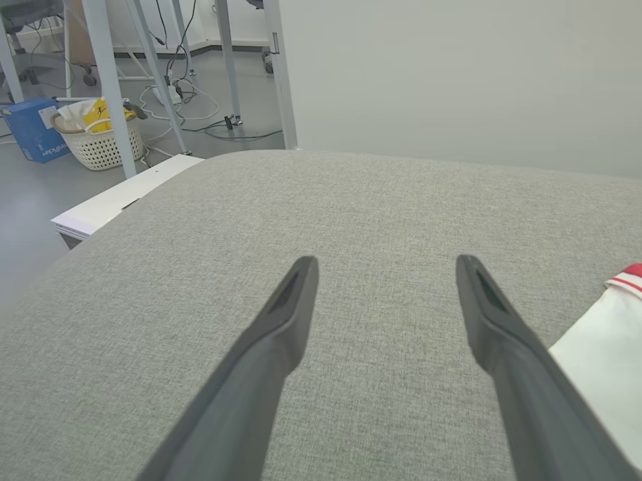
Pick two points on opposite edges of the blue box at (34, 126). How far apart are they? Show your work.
Actual size ≈ 21.3 cm
Endpoints: (27, 101), (45, 162)
Apparent size = √((45 − 27)² + (162 − 101)²) = 64 px
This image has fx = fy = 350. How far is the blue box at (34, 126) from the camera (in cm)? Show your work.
Depth = focal length × actual size ÷ apparent size = 350 × 21.3 ÷ 64 = 116.5 cm
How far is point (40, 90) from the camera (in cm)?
191.5
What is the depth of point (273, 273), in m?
0.249
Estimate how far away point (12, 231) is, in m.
0.927
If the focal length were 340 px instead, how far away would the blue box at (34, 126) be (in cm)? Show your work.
Depth = focal length × actual size ÷ apparent size = 340 × 21.3 ÷ 64 = 113.2 cm
